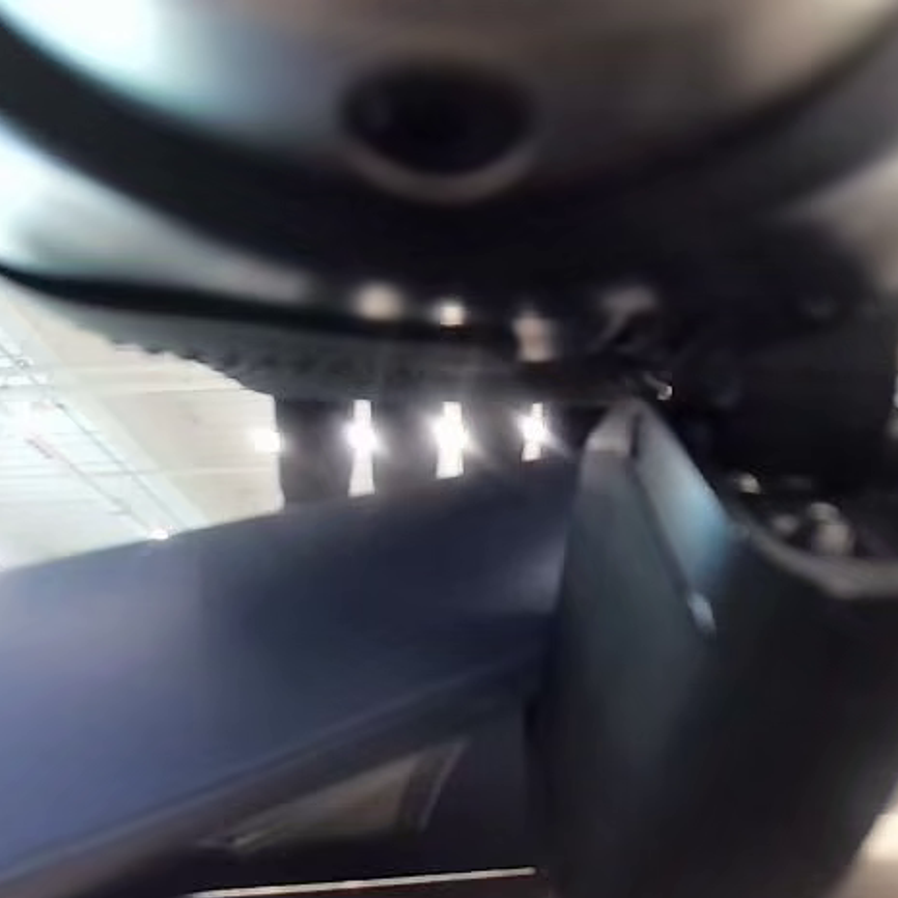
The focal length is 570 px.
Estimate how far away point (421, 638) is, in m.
0.071
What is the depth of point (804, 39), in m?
0.038
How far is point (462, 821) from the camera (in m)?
0.089
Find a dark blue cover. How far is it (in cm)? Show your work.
Position in the image: (172, 678)
Edges: (165, 540), (227, 825)
Span in pixels = √((227 − 165)² + (825 − 540)²) = 292 px
Physical span ≈ 3.5 cm
Depth = focal length × physical span / span in pixels = 570 × 3.5 / 292 = 6.8 cm
